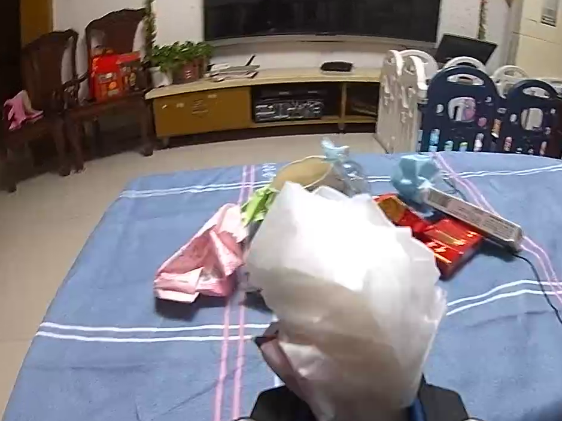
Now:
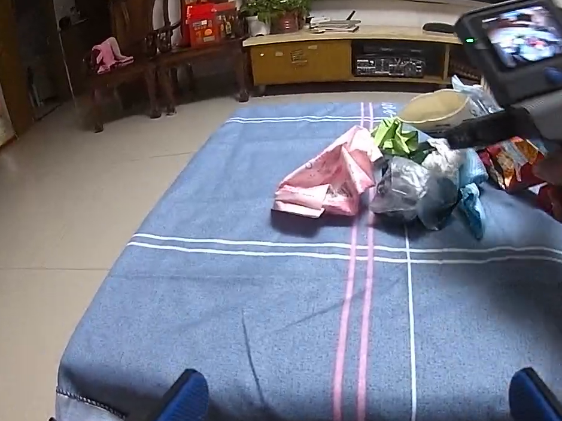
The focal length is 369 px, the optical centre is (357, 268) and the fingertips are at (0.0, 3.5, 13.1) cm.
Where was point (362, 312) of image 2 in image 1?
[234, 391]
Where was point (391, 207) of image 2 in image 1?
[258, 286]
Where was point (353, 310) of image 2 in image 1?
[226, 390]
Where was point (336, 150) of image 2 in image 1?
[205, 235]
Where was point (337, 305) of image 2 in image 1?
[212, 386]
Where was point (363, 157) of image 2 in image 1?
[230, 238]
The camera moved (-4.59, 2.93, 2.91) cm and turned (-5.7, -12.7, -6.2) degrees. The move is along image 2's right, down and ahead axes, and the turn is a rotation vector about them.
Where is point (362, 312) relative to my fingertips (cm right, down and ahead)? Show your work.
Same point in image 1: (234, 391)
Lens distortion: too large to triangulate
Depth by eye ≈ 25.6 cm
Right of the camera = (x - centre x) * depth / focal length = (362 - 357) * 25.6 / 369 = 0.3 cm
Down from the camera = (y - centre y) * depth / focal length = (312 - 268) * 25.6 / 369 = 3.1 cm
From the fingertips = (right, down, depth) - fingertips = (0.3, 3.1, 25.6) - (0.0, 3.5, 13.1) = (0.3, -0.4, 12.5) cm
Is that point where the fingertips would close? no
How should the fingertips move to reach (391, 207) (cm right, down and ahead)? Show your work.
Same point in image 1: (258, 286)
Lens distortion: too large to triangulate
Depth by eye ≈ 31.3 cm
Right of the camera ≈ 3.0 cm
Down from the camera ≈ -5.3 cm
From the fingertips = (right, down, depth) - fingertips = (3.0, -5.3, 31.3) - (0.0, 3.5, 13.1) = (3.0, -8.8, 18.2) cm
Is that point where the fingertips would close? no
